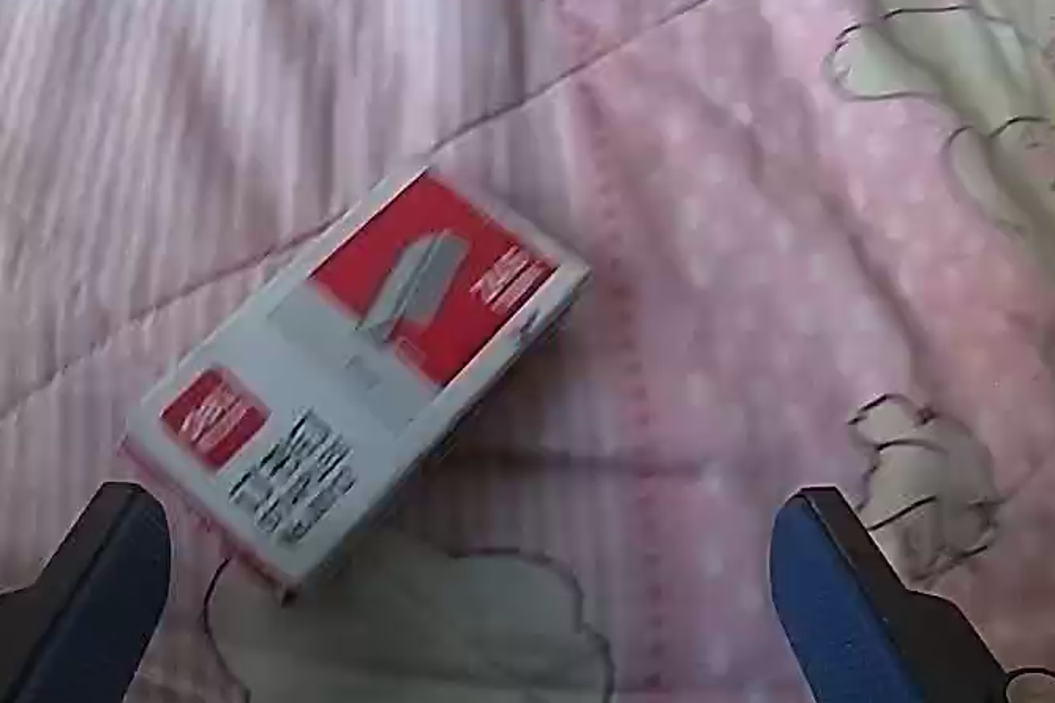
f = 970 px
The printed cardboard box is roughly 4.0 centimetres across.
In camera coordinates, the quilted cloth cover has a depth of 20.3 centimetres.
